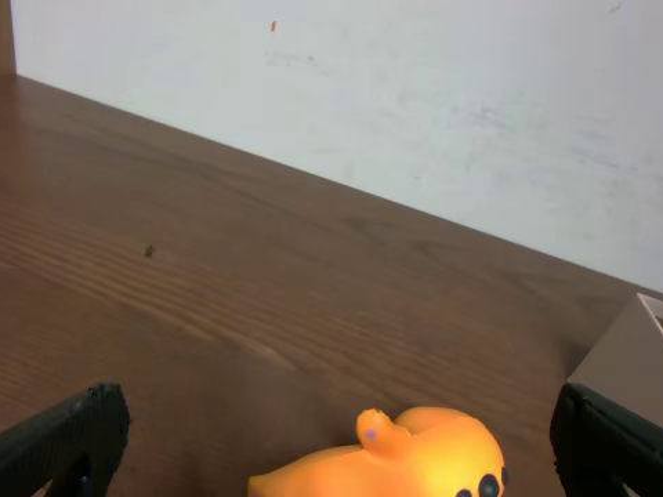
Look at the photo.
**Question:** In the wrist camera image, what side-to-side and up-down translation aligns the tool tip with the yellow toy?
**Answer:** right: 0.046m, then down: 0.108m

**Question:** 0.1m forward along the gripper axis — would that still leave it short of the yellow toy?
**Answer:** no

